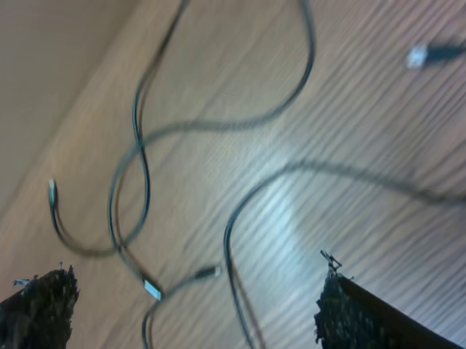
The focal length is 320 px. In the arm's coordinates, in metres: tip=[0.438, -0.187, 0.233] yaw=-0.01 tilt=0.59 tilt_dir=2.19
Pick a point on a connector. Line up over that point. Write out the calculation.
Connector: pixel (431, 53)
Where the gripper would land: (290, 217)
Error right in the picture ≈ 0.124 m
Error up in the picture ≈ 0.150 m
Picture right, in the arm's axes = (cos(yaw), sin(yaw)) = (cos(-0.01), sin(-0.01)) = (1.000, -0.010)
Picture up, in the arm's axes = (-sin(yaw), cos(yaw)) = (0.010, 1.000)
Move = error right · picture right + error up · picture up = 0.124 · (1.000, -0.010) + 0.150 · (0.010, 1.000) = (0.126, 0.149) m
Goal = tip + move = (0.438, -0.187) + (0.126, 0.149) = (0.564, -0.038) m
Length of the move = √(0.126² + 0.149²) = 0.195 m
Lined up before moving (within 0.02 m)? 0.195 ≥ 0.02, so no
